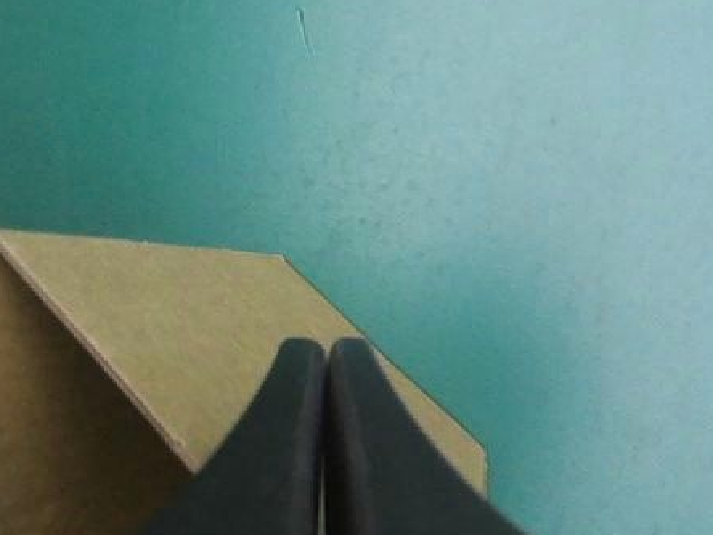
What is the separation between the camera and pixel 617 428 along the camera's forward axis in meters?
0.289

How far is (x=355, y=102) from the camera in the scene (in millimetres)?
307

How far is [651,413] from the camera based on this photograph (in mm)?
287

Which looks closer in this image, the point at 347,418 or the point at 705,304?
the point at 347,418

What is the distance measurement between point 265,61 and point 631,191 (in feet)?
0.485

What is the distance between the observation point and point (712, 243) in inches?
11.21

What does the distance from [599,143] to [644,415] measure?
0.315 ft

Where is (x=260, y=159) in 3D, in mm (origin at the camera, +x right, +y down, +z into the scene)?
(-38, -43, 312)

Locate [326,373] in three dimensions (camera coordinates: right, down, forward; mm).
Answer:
(-4, 14, 110)

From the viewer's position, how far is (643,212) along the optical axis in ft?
0.947

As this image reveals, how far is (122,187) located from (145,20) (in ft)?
0.232

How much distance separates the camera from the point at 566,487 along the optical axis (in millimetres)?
292

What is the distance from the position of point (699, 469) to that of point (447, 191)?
4.97 inches

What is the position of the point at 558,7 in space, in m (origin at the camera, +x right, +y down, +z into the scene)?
(0.076, -0.098, 0.295)

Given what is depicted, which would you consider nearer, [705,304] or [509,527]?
[509,527]

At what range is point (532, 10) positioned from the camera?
296 mm

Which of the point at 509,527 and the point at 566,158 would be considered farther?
the point at 566,158

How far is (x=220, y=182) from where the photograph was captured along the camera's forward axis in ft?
1.032

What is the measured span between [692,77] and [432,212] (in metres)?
0.104

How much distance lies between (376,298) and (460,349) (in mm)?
36

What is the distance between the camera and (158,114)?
0.318 metres
